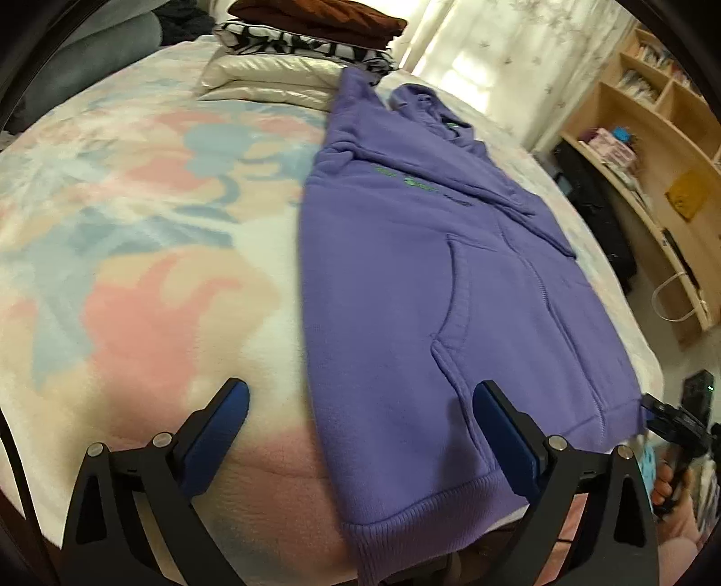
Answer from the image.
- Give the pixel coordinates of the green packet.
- No green packet in view, so I can't say.
